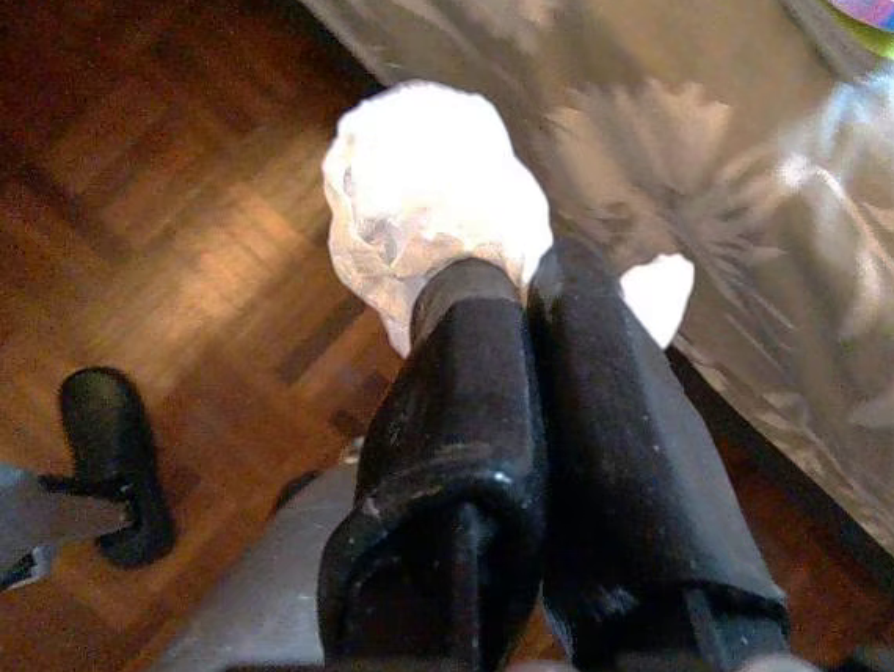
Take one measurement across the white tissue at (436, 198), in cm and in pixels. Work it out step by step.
Physical size ≈ 3.5 cm
Opposite edges: (331, 257), (515, 155)
Size in the image = √((515 - 331)² + (257 - 155)²) = 210 px
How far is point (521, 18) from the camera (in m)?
0.306
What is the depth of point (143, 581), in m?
0.650
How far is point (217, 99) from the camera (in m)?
0.632
